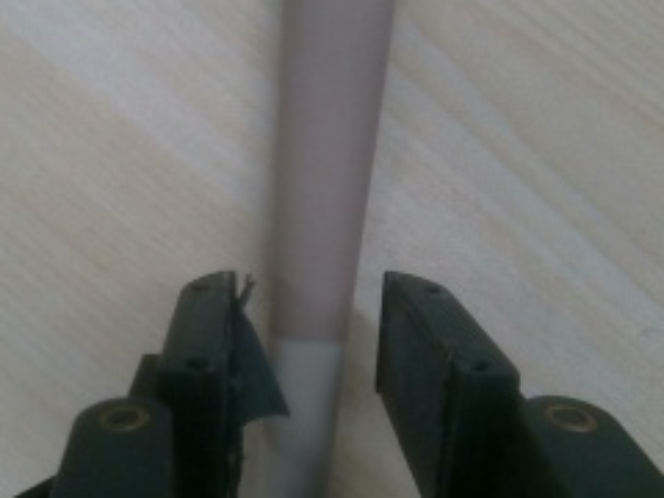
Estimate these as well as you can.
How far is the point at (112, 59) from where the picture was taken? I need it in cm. around 12.9 centimeters
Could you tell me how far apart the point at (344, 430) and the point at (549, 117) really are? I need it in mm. around 81 millimeters
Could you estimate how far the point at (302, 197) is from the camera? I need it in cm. around 9.8 centimeters
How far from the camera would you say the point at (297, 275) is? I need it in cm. around 9.6 centimeters
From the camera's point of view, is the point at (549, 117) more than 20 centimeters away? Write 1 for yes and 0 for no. 0
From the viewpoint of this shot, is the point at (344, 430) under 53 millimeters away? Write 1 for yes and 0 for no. 0
